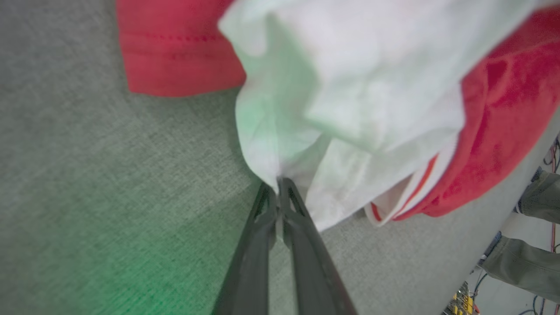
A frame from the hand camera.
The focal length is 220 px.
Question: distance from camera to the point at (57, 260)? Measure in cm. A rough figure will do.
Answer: 7 cm.

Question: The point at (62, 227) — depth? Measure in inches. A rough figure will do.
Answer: That's 3 in.

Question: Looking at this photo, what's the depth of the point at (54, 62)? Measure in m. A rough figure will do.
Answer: It's about 0.07 m away.

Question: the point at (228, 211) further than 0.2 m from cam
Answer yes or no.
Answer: No

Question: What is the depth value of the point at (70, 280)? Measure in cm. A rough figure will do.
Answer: Roughly 7 cm.

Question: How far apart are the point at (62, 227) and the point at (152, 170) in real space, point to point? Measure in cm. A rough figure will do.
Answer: roughly 3 cm

